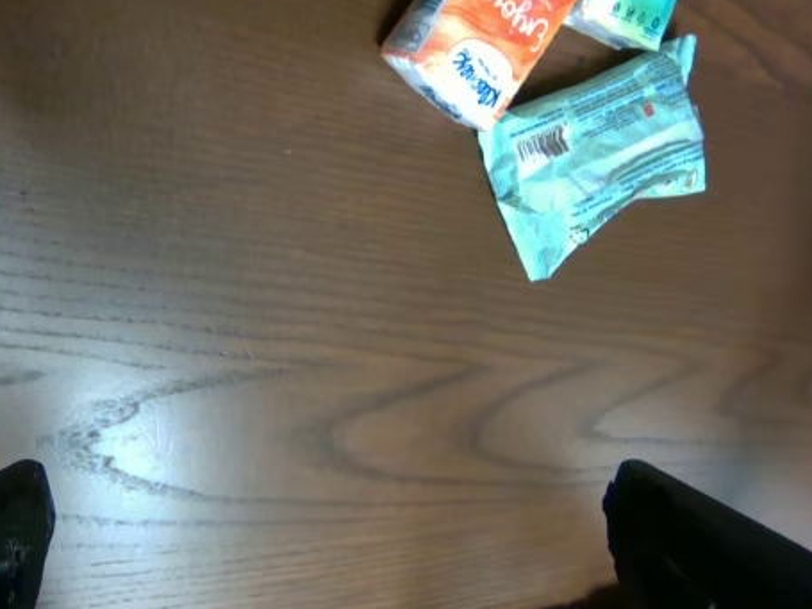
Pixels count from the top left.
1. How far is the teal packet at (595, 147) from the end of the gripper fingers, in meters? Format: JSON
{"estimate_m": 0.228}
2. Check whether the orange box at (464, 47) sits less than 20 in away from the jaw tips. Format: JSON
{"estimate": true}
